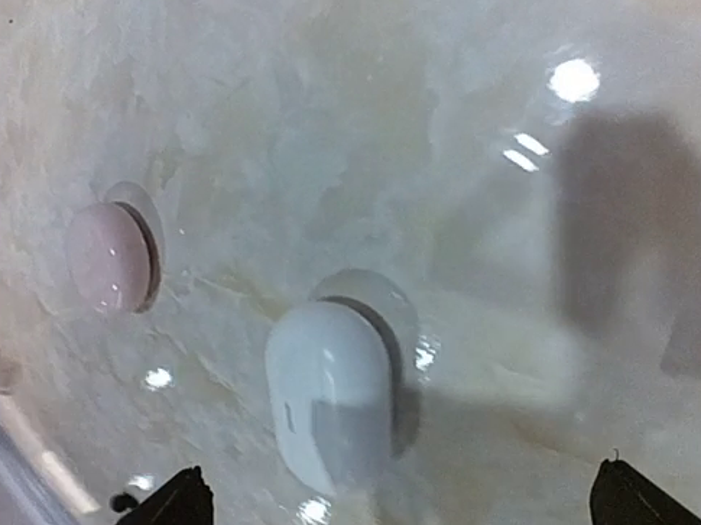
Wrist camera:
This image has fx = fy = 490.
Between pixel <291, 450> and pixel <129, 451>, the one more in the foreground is pixel <291, 450>.
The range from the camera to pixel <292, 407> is 0.147 m.
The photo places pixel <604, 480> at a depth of 0.086 m.
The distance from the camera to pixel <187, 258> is 0.186 m.
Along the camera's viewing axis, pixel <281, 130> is 0.152 m out.
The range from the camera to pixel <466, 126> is 0.124 m.
